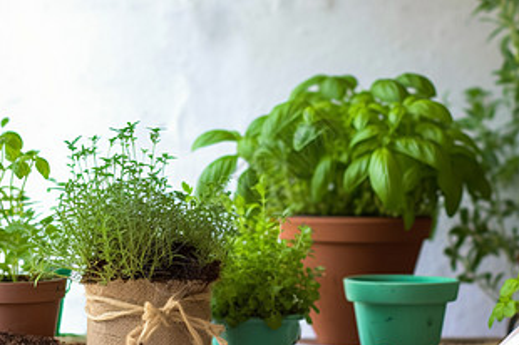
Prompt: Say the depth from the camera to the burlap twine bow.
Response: Estimated at 1.070m.

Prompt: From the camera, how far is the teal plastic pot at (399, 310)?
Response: Roughly 1.266m from the viewpoint.

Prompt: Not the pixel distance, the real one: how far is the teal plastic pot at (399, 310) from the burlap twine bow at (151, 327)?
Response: approx 0.307m

